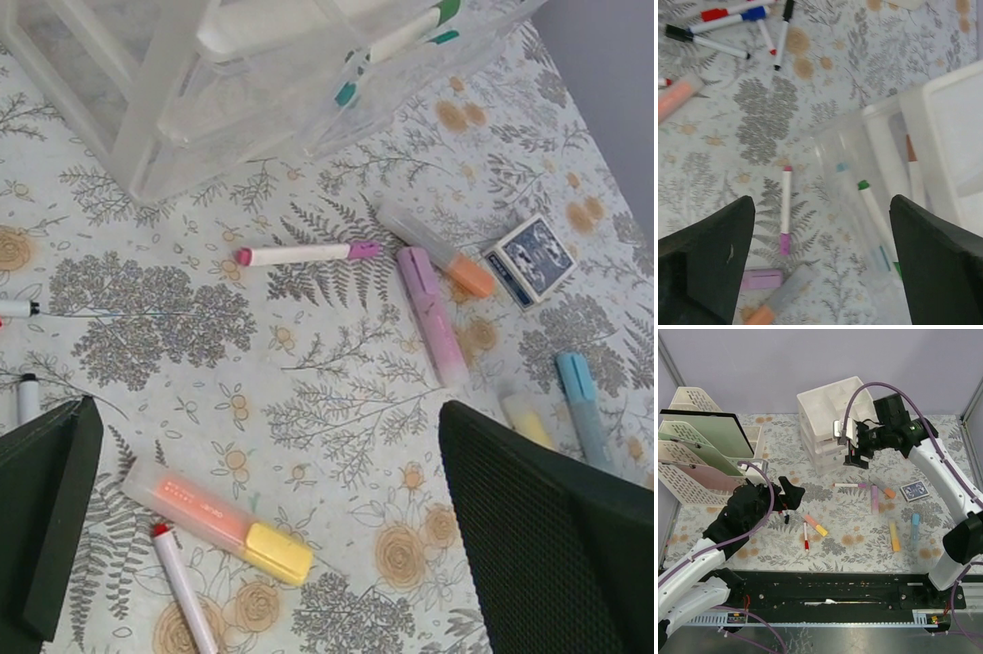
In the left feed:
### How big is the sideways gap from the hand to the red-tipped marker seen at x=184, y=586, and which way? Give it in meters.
Around 0.045 m left.

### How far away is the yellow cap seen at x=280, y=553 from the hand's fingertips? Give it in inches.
The yellow cap seen at x=280, y=553 is 8.1 in away.

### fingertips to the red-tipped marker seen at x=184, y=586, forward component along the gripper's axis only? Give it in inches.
The red-tipped marker seen at x=184, y=586: 0.5 in.

